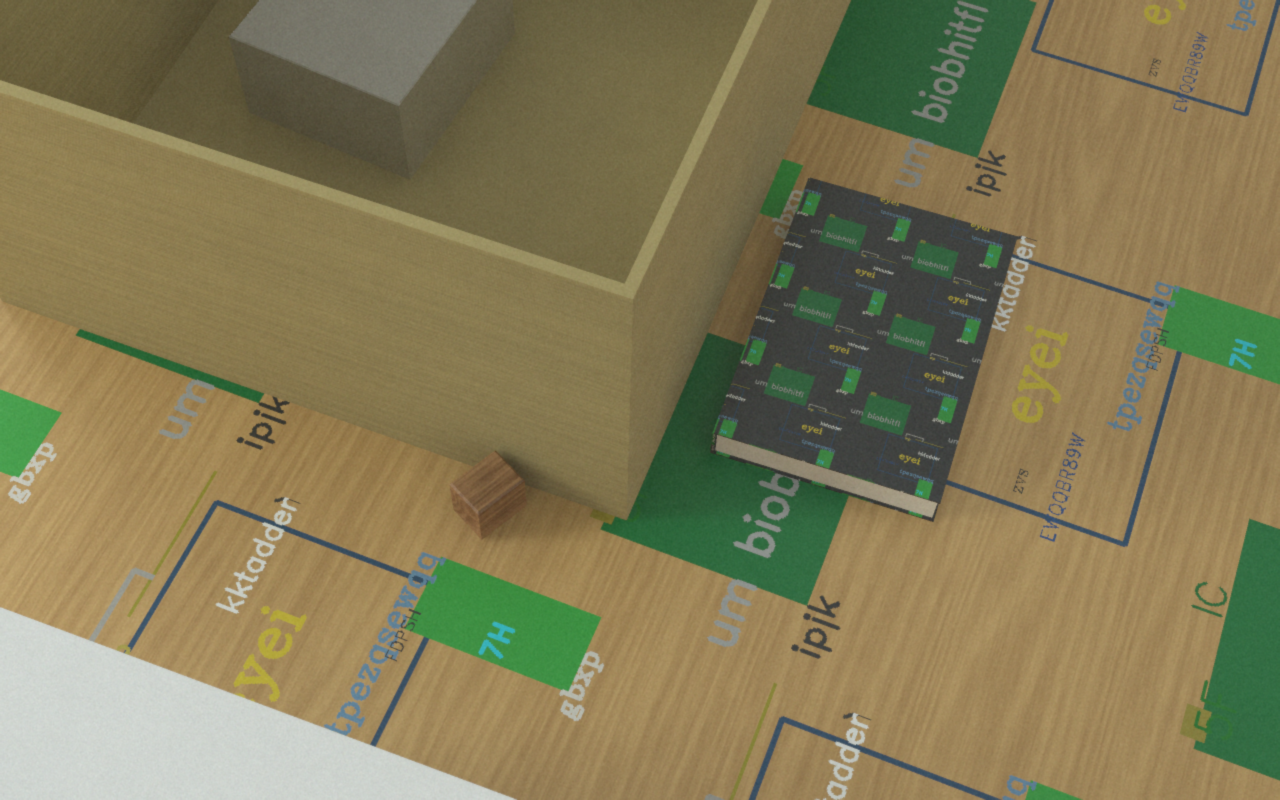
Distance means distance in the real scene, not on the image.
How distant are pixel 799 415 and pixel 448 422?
0.197 metres

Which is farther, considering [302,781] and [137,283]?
[137,283]

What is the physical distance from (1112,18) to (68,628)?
771mm

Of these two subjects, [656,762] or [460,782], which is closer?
[460,782]

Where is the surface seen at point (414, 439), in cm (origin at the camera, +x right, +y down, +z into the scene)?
(-12.8, 2.2, 97.3)

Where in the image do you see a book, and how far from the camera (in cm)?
(866, 349), 99.2 cm

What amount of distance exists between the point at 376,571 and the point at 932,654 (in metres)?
0.305

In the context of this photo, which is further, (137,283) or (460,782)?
(137,283)

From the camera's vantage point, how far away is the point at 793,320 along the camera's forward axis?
100.1cm

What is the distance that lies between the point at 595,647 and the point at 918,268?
0.302 meters

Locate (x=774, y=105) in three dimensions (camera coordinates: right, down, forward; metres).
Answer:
(0.077, -0.169, 0.987)

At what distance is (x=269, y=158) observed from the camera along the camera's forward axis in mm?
1080

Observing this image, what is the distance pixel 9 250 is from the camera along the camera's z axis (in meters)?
0.964

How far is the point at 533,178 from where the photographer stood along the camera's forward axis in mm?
1076

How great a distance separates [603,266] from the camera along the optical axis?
1.043m

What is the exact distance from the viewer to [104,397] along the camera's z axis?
0.993 meters

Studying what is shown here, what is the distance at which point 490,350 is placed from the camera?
33.70 inches

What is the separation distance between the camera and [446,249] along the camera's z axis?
2.601 feet
